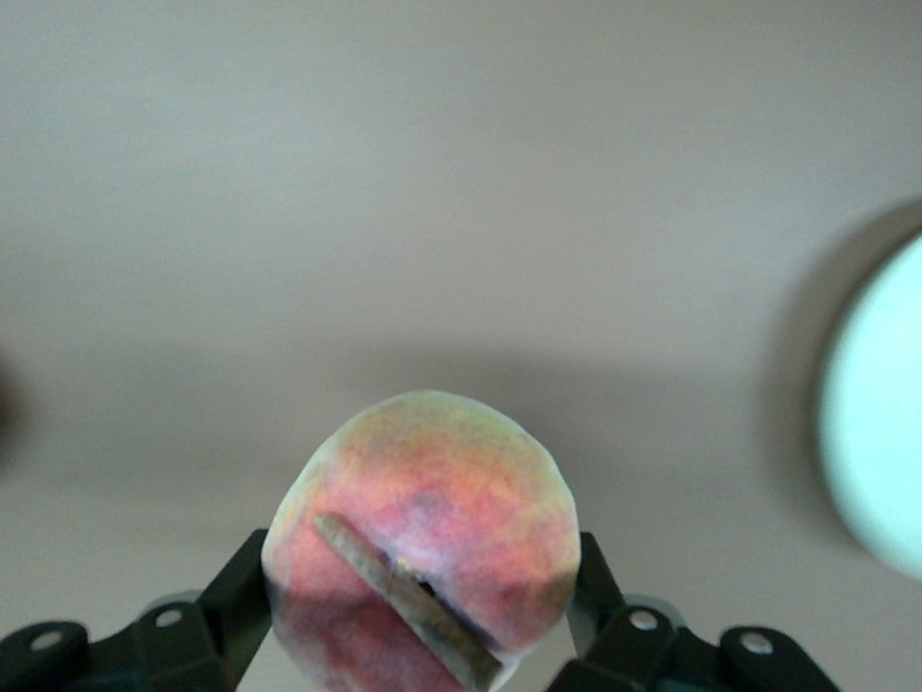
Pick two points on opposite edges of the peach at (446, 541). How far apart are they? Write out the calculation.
Actual size: about 7.4 cm
Edge pixels: (265, 541), (578, 541)
Size in pixels = 578 - 265 = 313 px
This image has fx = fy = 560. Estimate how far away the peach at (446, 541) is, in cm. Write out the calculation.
Distance = focal length * actual size / size in pixels = 560 * 7.4 / 313 = 13.2 cm
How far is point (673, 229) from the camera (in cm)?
30.2
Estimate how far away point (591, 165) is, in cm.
29.2
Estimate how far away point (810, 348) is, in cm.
32.0
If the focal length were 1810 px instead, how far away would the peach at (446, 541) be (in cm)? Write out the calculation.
Distance = focal length * actual size / size in pixels = 1810 * 7.4 / 313 = 42.8 cm
